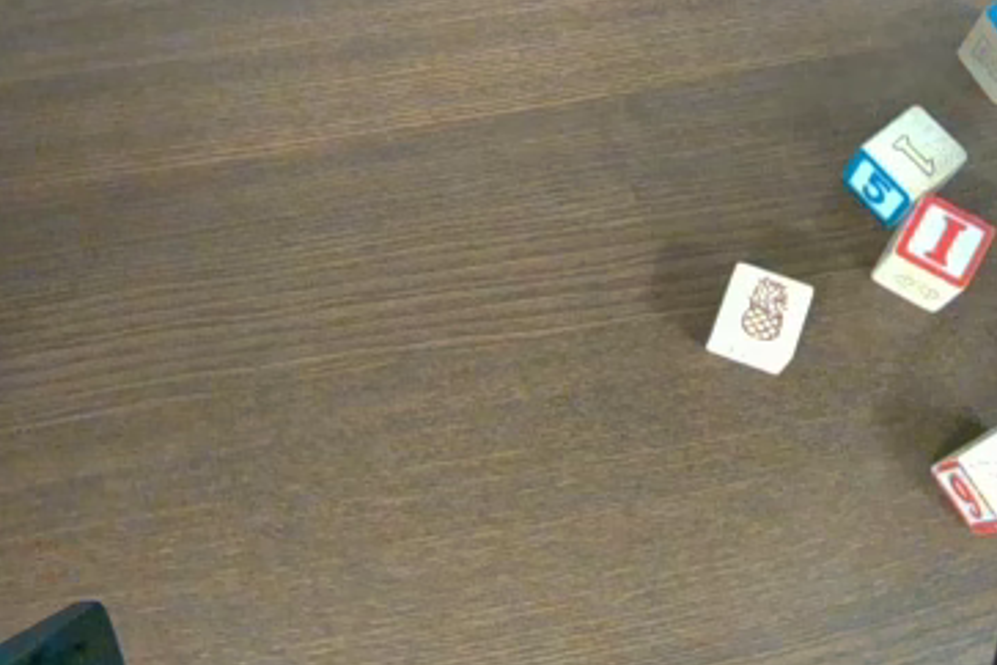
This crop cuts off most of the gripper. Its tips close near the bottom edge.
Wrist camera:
quick check: the red-lettered block at pixel 935,251 left or right of the tool tip
A: right
B: left
Answer:
A
In the approach direction, what's the distance between the fingertips and the red-lettered block at pixel 935,251?
A: 20.0 inches
B: 9.7 inches
Answer:
B
